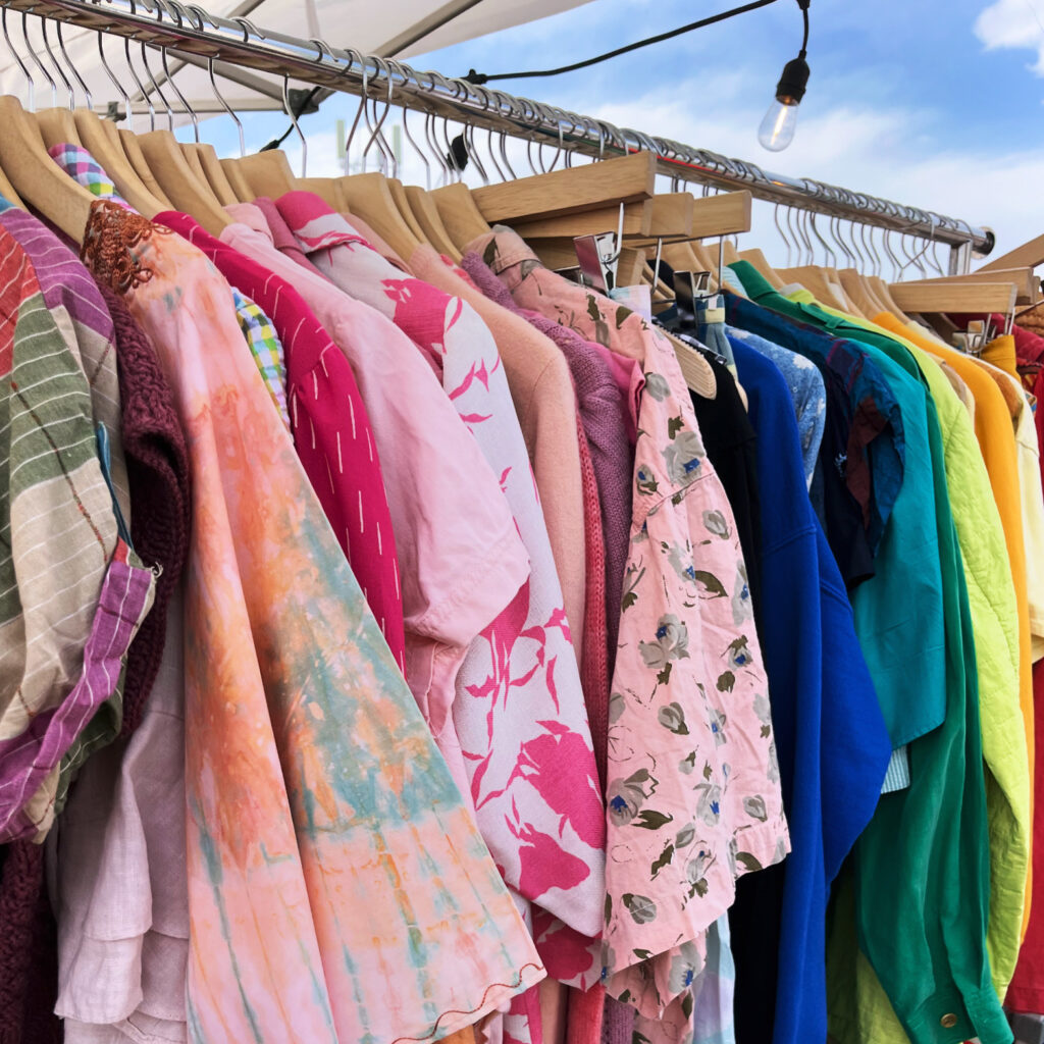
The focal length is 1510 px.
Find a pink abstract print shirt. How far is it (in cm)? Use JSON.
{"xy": [671, 673], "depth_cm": 127.5}
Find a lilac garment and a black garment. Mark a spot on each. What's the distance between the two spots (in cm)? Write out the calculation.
Lilac garment: at (595, 427), depth ≈ 135.0 cm
Black garment: at (735, 467), depth ≈ 144.9 cm
Difference across the image ≈ 14.3 cm
Depth difference = 144.9 - 135.0 = 9.9 cm
Distance = √(difference across the image² + depth difference²) = √(14.3² + 9.9²) = 17.4 cm
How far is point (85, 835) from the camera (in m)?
1.067
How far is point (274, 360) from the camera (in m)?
1.167
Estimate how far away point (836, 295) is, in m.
2.038
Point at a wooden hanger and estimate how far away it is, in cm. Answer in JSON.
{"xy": [568, 190], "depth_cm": 154.8}
